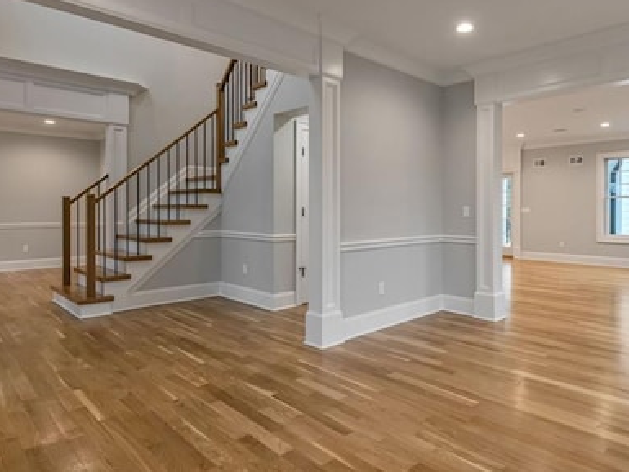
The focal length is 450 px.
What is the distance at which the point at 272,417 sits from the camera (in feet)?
8.52

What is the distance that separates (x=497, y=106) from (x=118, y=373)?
13.8 feet

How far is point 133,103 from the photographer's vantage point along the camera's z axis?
23.1 ft

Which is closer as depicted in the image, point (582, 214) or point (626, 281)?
point (626, 281)

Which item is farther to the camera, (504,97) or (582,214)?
(582,214)

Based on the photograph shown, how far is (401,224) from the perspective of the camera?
459cm

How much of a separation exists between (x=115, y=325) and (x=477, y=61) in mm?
4536

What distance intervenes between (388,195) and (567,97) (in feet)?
10.9

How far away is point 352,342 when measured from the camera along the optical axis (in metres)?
3.99

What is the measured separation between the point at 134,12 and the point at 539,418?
10.9ft

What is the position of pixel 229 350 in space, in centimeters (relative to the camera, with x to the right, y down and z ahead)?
(-67, 95, 387)

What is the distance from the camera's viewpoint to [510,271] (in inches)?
320

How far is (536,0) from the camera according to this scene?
3.06m

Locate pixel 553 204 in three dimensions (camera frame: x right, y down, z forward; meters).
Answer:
(5.41, -0.70, 9.48)

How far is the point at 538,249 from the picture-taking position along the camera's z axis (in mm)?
9788

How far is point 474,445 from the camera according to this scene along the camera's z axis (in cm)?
215

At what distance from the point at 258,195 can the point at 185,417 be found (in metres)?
3.27

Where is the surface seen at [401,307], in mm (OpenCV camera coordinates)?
(924, 749, 4603)

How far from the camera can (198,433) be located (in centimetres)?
246

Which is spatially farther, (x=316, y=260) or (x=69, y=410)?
(x=316, y=260)

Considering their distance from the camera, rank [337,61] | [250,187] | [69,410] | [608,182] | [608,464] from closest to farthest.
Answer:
1. [608,464]
2. [69,410]
3. [337,61]
4. [250,187]
5. [608,182]

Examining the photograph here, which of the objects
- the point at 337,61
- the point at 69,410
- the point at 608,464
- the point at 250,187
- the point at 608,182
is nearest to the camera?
the point at 608,464

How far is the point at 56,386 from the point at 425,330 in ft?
9.60
